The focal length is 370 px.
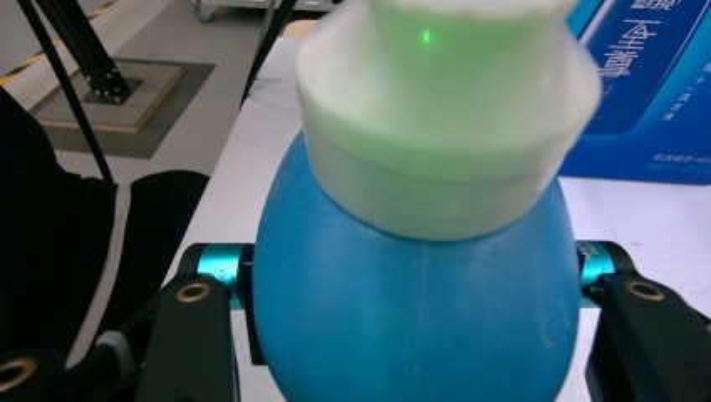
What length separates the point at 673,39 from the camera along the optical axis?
0.637 ft

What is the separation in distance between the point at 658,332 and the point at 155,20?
2.407 meters

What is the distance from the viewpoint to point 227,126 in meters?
1.365

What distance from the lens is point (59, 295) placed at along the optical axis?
0.279 metres

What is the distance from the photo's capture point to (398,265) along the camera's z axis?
0.062 meters

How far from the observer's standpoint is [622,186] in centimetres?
27.7

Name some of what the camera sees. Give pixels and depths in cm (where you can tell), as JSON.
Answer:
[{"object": "bottle", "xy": [420, 319], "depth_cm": 6.0}, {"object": "cap", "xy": [445, 108]}]

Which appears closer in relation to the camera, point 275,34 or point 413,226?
point 413,226

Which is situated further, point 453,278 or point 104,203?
point 104,203

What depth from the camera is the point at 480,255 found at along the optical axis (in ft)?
0.205

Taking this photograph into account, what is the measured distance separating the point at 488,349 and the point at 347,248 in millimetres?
29

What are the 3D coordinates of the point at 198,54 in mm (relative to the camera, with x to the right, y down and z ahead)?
(-736, -689, 1708)

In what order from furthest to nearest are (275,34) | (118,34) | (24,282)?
(118,34) → (275,34) → (24,282)

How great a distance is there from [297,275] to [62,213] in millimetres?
341

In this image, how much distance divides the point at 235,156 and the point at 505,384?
11.05 inches

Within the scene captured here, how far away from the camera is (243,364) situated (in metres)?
0.198

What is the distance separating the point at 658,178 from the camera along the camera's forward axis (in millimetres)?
273

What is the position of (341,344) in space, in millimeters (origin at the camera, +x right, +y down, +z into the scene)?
(-2, 24, 62)
